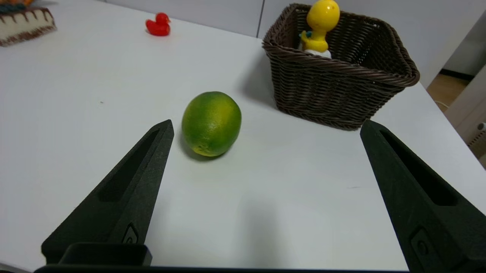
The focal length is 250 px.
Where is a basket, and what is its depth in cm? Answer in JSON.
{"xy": [341, 91], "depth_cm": 31.5}
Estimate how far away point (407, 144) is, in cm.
37.6
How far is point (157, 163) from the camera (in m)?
0.11
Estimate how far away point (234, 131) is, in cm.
26.8
